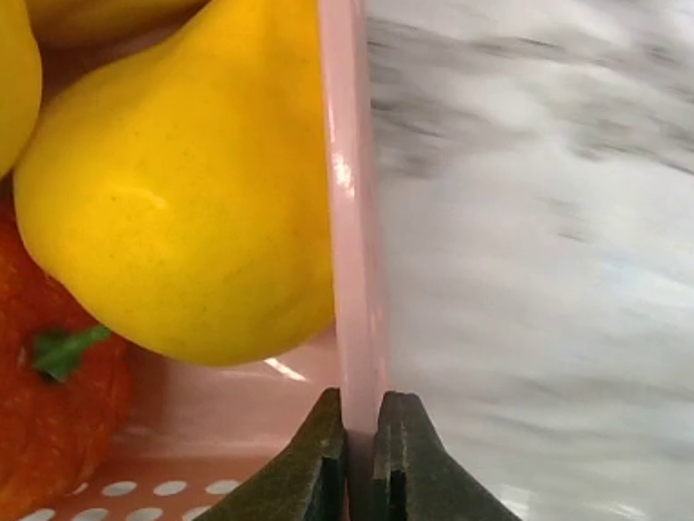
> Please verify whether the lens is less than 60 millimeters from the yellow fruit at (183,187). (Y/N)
N
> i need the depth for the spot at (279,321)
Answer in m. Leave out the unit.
0.149
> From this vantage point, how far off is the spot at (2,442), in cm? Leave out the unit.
15.8
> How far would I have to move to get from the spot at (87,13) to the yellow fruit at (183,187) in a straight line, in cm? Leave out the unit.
5.5
